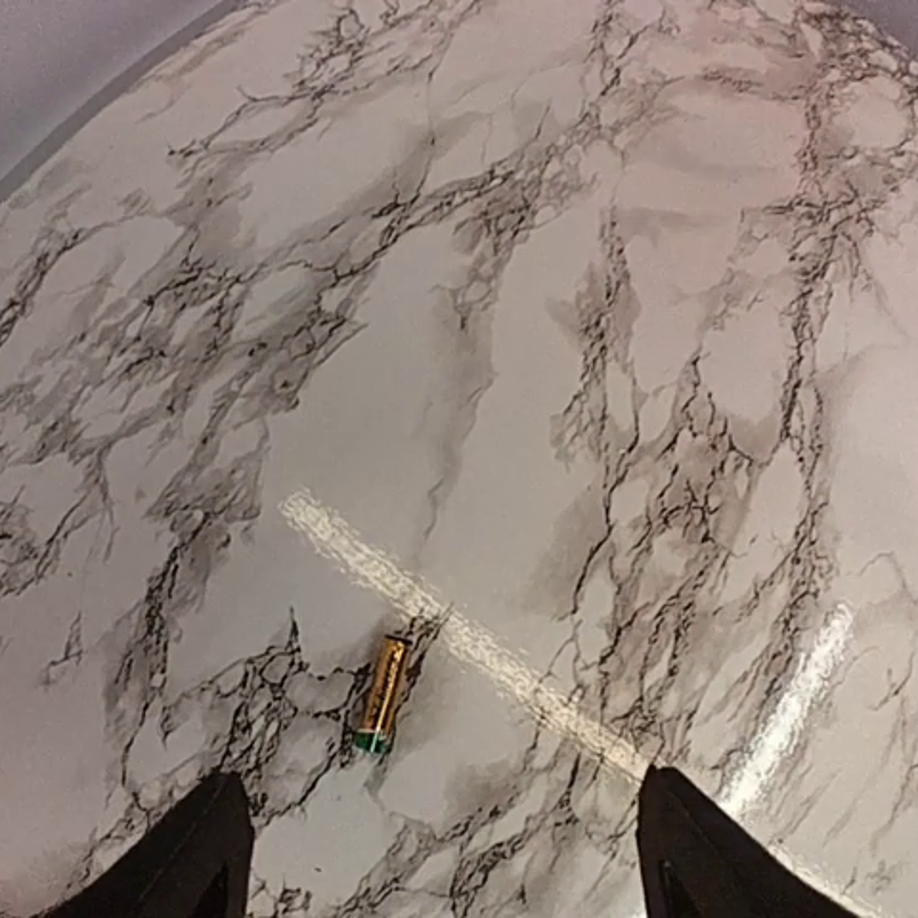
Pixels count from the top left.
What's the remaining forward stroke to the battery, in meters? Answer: ~0.094 metres
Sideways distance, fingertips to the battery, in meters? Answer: 0.023 metres to the left
